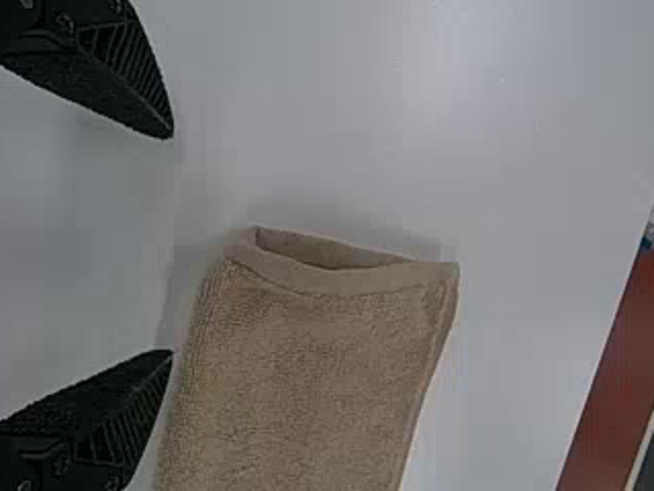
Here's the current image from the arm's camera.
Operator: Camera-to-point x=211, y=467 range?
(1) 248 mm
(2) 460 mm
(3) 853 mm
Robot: (1)
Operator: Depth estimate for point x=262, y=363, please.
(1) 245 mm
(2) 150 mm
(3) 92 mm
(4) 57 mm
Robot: (1)
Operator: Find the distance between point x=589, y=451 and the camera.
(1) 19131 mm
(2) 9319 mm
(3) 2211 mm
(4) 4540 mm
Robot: (3)
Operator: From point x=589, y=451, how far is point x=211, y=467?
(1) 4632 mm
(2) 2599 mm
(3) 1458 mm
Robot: (2)
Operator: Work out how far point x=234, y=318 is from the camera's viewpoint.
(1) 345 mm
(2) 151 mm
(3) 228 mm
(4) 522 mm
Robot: (3)
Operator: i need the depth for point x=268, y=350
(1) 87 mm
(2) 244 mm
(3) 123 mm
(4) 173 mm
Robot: (2)
